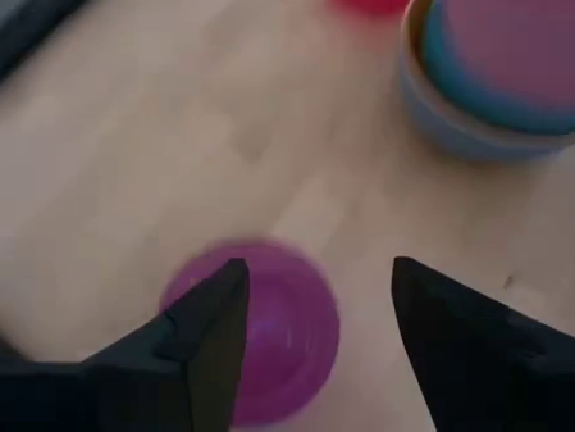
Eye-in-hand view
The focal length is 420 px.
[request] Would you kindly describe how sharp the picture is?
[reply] Blurry and rather dim
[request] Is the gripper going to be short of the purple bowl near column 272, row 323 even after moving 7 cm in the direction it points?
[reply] yes
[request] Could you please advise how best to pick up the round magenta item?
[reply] Grip it gently by its rim
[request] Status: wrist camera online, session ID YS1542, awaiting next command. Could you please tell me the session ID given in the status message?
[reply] YS1542
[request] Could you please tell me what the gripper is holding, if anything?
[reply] Nothing, the jaws are open and empty
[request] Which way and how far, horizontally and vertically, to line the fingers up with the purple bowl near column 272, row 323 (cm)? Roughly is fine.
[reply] left by 2 cm / down by 13 cm
